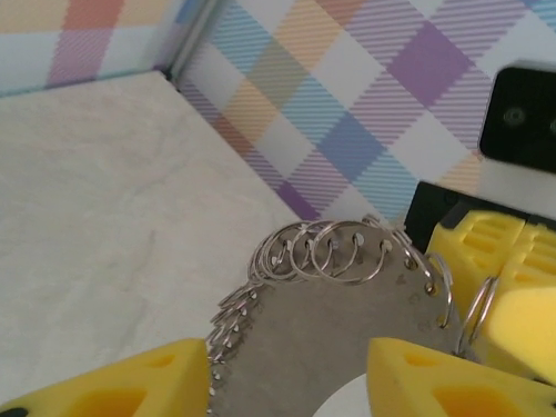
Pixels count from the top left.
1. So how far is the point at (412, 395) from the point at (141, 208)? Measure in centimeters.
Roughly 52.3 cm
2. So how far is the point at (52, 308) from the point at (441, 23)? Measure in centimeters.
Roughly 58.4 cm
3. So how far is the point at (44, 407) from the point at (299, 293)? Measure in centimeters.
Roughly 8.6 cm
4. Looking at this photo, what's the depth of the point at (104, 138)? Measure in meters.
Roughly 0.589 m
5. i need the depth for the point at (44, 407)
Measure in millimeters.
Roughly 66 mm
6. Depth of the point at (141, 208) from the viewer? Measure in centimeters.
Roughly 55.3 cm
